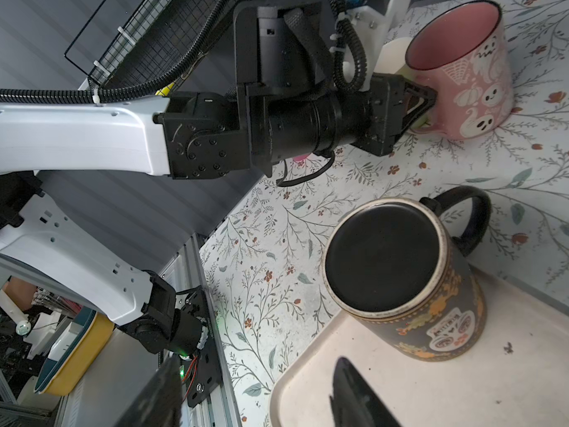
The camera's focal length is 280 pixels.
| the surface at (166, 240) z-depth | 73 cm |
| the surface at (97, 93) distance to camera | 23 cm |
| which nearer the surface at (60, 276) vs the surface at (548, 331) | the surface at (548, 331) |
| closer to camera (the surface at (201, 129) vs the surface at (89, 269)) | the surface at (201, 129) |
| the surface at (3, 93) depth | 21 cm |
